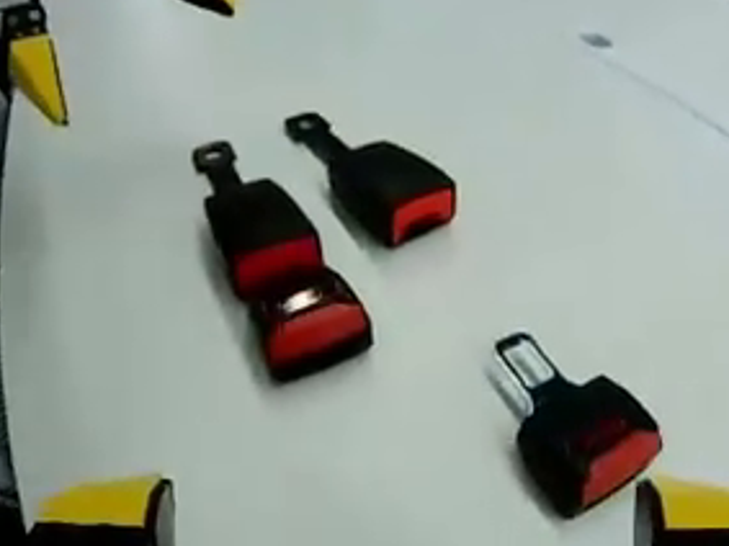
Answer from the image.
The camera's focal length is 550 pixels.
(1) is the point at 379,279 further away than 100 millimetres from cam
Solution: yep
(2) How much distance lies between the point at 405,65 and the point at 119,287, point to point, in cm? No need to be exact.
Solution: About 34 centimetres.
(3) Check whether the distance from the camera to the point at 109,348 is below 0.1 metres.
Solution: nope
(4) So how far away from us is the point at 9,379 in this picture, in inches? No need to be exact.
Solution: The point at 9,379 sits about 10 inches away.
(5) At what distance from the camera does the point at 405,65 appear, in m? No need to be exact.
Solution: Roughly 0.50 metres from the viewpoint.
